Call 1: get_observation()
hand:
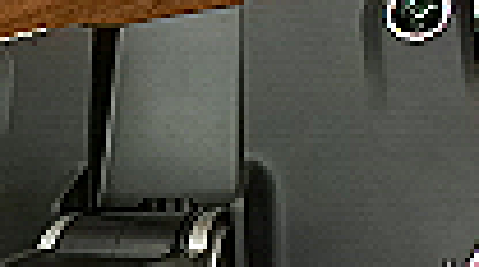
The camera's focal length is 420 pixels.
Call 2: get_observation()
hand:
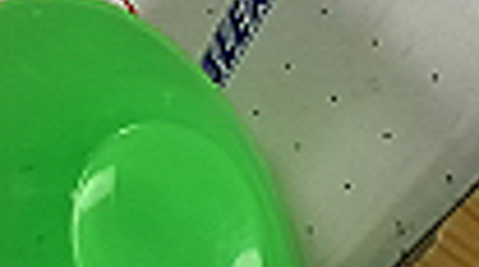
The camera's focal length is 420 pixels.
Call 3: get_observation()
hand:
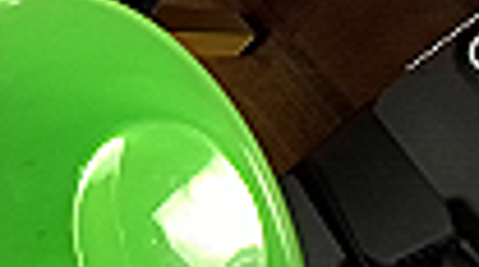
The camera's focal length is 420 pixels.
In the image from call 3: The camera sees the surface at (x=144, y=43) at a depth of 13.6 centimetres.
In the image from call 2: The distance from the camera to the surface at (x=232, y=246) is 18.0 centimetres.
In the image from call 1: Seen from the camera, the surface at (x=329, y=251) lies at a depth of 39.1 centimetres.
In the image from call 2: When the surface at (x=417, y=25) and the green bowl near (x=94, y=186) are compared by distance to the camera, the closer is the surface at (x=417, y=25).
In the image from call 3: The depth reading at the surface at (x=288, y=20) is 102.9 centimetres.
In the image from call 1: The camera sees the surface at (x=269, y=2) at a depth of 44.8 centimetres.
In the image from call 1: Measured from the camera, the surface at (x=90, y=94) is 50.7 centimetres away.
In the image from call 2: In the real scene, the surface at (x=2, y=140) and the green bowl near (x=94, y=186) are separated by 4.8 centimetres, point to point.
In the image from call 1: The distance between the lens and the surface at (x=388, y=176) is 39.4 centimetres.
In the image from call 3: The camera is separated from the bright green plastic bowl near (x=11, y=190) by 18.0 centimetres.
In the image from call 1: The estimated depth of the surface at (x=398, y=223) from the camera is 38.7 centimetres.
